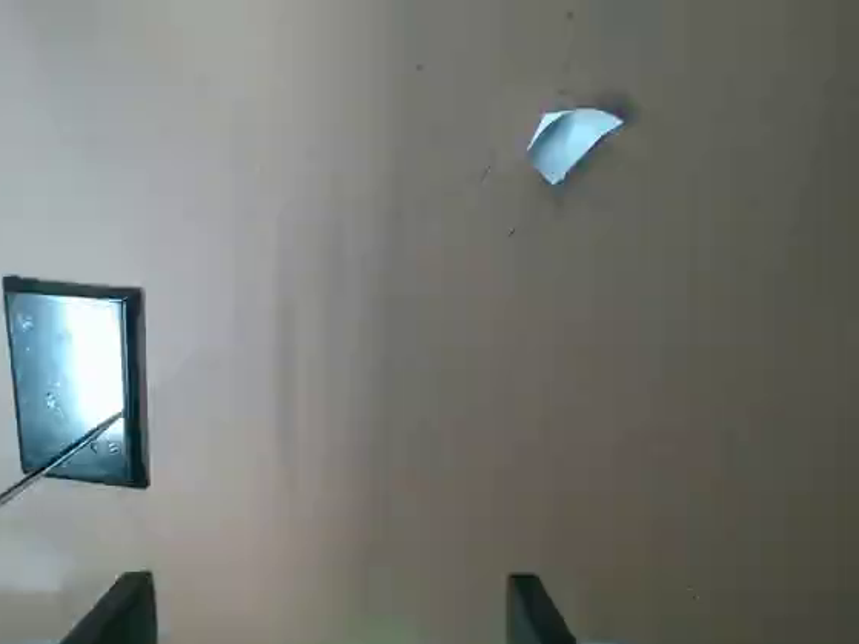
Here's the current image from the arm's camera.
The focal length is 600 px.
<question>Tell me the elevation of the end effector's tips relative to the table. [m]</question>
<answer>The fingertips are 0.405 m off the table.</answer>
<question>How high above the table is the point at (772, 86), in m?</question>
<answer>Measured up from the table, the point at (772, 86) is at 0.000 m.</answer>
